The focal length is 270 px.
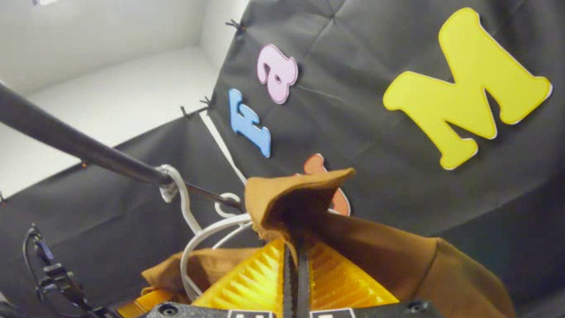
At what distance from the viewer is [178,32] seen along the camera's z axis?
1995 millimetres

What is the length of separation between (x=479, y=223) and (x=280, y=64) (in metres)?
0.858

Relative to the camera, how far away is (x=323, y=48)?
73.2cm

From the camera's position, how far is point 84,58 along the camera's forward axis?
5.339 feet

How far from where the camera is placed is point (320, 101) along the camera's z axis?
802 mm

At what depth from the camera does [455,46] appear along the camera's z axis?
16.60 inches

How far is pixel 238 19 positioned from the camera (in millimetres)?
1076

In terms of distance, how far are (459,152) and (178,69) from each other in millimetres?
2207

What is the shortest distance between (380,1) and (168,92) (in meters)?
1.834

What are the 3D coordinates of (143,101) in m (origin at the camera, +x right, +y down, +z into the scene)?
(-1.116, -0.492, 1.852)

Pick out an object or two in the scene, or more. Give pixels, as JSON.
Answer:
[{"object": "rail", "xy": [35, 121]}, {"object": "garment", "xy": [423, 274]}]

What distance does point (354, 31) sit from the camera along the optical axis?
62.5 centimetres

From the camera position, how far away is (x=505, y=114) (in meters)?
0.390

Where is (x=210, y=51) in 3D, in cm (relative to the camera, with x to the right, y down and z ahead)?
(-64.2, -104.1, 206.1)

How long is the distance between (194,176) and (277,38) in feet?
2.727

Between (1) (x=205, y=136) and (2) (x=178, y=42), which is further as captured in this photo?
(2) (x=178, y=42)

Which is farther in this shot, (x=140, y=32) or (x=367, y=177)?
(x=140, y=32)
